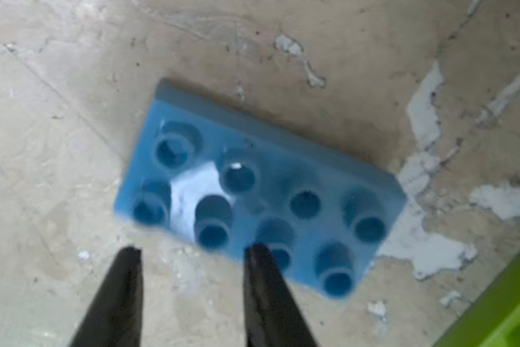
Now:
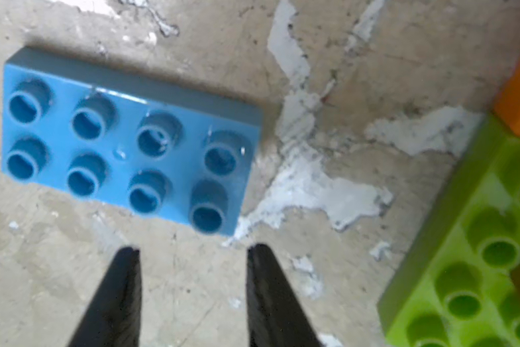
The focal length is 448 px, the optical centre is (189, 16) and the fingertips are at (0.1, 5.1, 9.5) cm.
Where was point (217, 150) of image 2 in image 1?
[373, 219]
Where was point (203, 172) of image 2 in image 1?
[339, 234]
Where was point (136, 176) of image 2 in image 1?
[267, 231]
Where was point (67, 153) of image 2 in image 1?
[196, 195]
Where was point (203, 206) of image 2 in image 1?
[338, 271]
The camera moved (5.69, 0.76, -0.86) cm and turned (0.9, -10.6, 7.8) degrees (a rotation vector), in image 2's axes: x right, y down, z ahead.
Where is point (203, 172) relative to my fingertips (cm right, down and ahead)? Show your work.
Match in image 1: (339, 234)
Lens distortion: small
Corrected for the turn = (339, 234) rotated by (-0.9, 10.6, -7.8) degrees = (473, 233)
Parallax in x = 473 − 203 = 270 px
Pixels from centre = 473 − 189 = 284 px
Depth = (focal length × move right − pixels from centre × move ahead) / parallax = (448 × 5.69 − 284 × (-0.86)) / 270 = (2549.12 − (-244.24)) / 270 = 2793.36 / 270 = 10.3 cm
Right of the camera ≈ 0.3 cm
Down from the camera ≈ 3.4 cm
Offset = (right, down, depth) − fingertips = (0.3, 3.4, 10.3) − (0.1, 5.1, 9.5) = (0.2, -1.7, 0.8) cm
Between the fingers? maybe
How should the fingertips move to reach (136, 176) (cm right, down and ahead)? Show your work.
Match in image 1: (267, 231)
Lens distortion: small
Corrected for the turn = (267, 231) rotated by (-0.9, 10.6, -7.8) degrees = (389, 233)
Parallax in x = 389 − 136 = 253 px
Pixels from centre = 389 − 189 = 200 px
Depth = (focal length × move right − pixels from centre × move ahead) / parallax = (448 × 5.69 − 200 × (-0.86)) / 253 = (2549.12 − (-172)) / 253 = 2721.12 / 253 = 10.8 cm
Right of the camera ≈ -1.3 cm
Down from the camera ≈ 3.6 cm
Offset = (right, down, depth) − fingertips = (-1.3, 3.6, 10.8) − (0.1, 5.1, 9.5) = (-1.4, -1.5, 1.3) cm
Between the fingers? no
